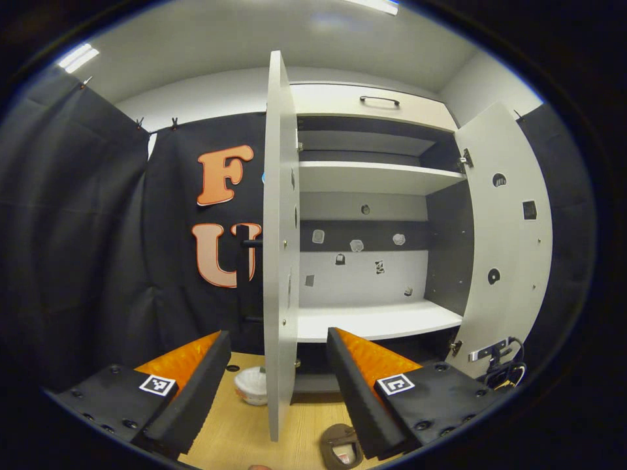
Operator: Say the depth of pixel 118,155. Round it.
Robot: around 24 inches
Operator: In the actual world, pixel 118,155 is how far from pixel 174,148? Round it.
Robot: around 14 inches
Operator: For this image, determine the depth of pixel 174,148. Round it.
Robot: around 35 inches
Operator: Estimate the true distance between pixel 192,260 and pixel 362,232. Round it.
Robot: around 30 inches
